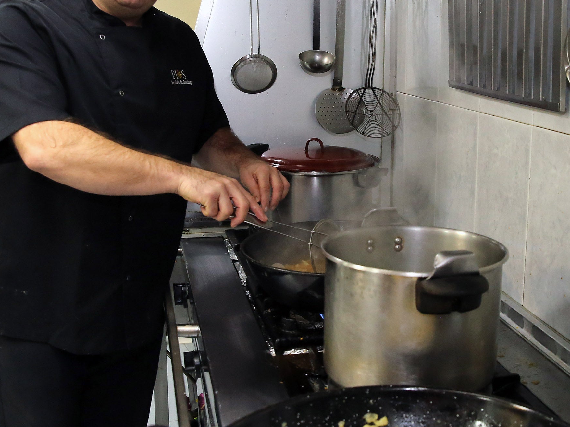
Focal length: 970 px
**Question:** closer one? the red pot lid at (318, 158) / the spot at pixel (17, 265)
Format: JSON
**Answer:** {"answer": "spot at pixel (17, 265)"}

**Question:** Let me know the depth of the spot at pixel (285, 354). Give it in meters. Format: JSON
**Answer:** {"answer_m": 1.62}

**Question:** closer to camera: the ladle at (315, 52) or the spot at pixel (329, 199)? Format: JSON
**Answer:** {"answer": "spot at pixel (329, 199)"}

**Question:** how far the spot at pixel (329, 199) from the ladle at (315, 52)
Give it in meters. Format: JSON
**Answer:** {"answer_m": 0.49}

